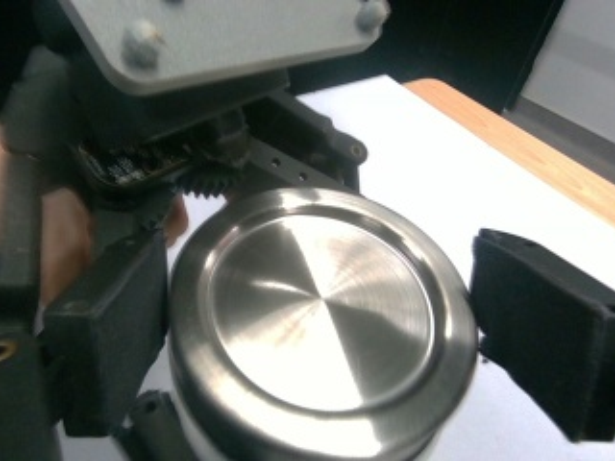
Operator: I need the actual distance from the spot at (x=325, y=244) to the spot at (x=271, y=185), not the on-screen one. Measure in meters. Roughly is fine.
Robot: Estimated: 0.05 m.
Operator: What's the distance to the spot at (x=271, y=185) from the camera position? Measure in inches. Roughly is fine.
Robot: The depth is 5 in.
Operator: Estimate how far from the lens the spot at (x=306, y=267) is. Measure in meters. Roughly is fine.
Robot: Approximately 0.09 m.
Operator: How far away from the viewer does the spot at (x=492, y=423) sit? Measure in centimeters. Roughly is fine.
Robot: Roughly 28 cm.
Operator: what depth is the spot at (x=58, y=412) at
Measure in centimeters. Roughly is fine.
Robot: 6 cm, roughly.
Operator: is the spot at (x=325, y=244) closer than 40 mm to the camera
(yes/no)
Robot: no
